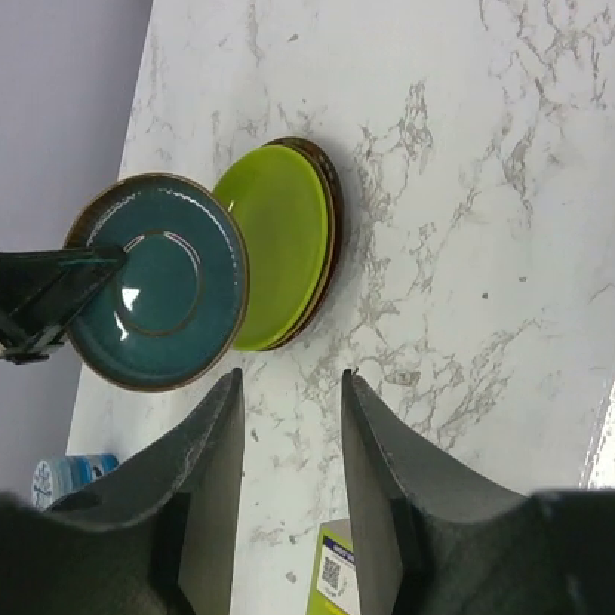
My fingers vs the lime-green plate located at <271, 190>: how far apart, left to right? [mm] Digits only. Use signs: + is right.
-18
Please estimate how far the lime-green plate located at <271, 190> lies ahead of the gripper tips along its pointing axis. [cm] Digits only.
26.4
